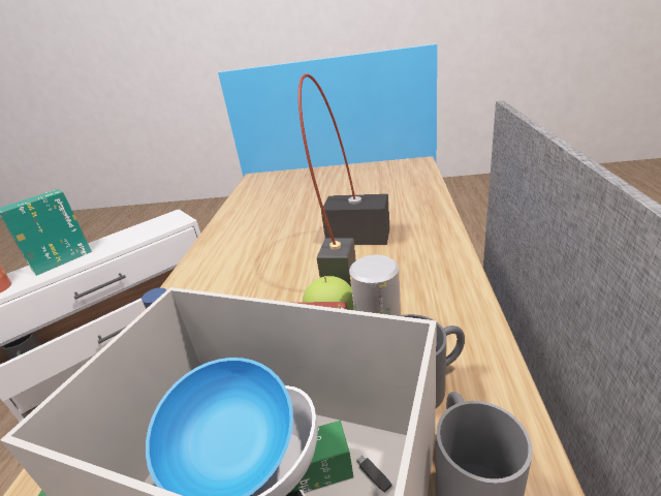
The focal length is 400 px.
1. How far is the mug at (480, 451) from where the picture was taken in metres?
0.401 m
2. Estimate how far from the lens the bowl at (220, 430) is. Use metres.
0.375 m
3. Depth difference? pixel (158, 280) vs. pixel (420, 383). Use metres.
1.204 m
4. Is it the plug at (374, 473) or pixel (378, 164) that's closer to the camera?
the plug at (374, 473)
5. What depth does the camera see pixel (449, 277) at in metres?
0.703 m
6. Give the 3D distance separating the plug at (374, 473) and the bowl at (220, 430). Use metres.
0.164 m
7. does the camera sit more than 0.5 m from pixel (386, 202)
yes
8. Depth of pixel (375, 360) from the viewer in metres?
0.407 m
